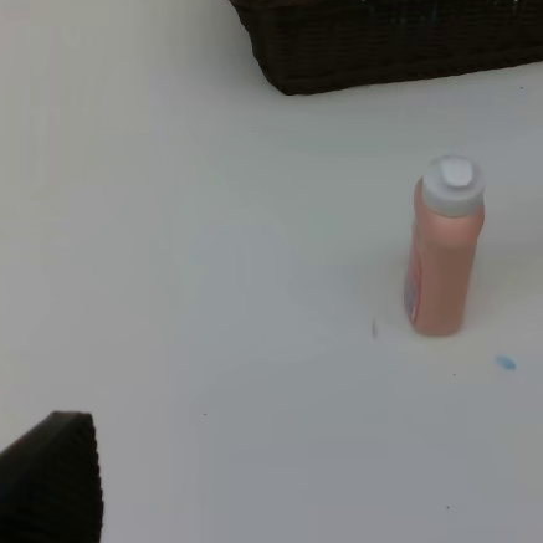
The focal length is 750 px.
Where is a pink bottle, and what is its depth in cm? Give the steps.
Position in the image: (447, 198)
Edge pixels: (413, 243), (475, 248)
Size in the image = √((475 - 413)² + (248 - 243)²) = 62 px
True size ≈ 3.1 cm
Depth = focal length × true size / size in the image = 750 × 3.1 / 62 = 37.5 cm
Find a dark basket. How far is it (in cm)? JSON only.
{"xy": [472, 9], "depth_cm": 49.7}
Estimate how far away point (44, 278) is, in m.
0.455
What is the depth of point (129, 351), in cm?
42.4
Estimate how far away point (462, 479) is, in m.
0.377
